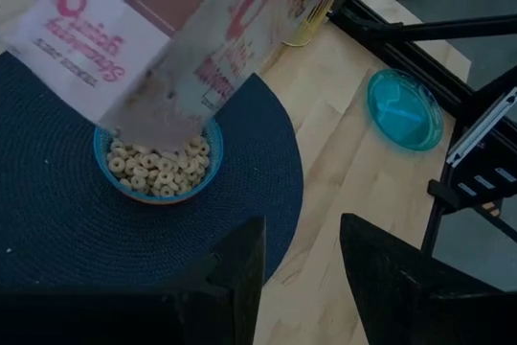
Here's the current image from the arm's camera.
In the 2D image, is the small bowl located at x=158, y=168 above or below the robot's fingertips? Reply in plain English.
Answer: In the 2D image, the small bowl located at x=158, y=168 is above the robot's fingertips.
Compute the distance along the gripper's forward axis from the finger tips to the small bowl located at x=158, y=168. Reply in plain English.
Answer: Measured along the approach axis, the fingertips are short of the small bowl located at x=158, y=168 by 0.186 metres.
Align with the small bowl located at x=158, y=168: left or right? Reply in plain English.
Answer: Relative to my fingers, the small bowl located at x=158, y=168 is on my left.
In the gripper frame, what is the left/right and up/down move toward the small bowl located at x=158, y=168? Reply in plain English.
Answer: The alignment correction needed for the small bowl located at x=158, y=168 in the gripper's frame is 0.127 metres left and 0.040 metres down.
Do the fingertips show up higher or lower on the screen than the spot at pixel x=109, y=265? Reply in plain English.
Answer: In the image, the fingertips appear higher than the spot at pixel x=109, y=265.
